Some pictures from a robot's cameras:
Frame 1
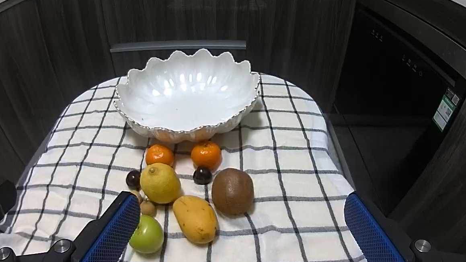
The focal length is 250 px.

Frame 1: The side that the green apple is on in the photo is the left.
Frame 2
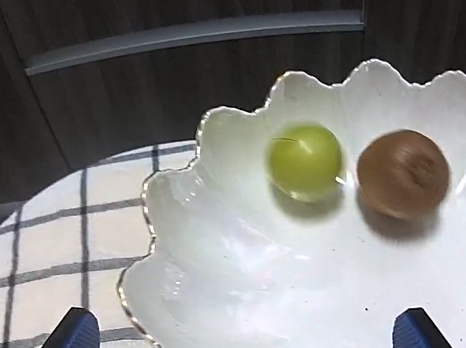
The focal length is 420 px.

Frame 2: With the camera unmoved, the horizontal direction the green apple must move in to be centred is left.
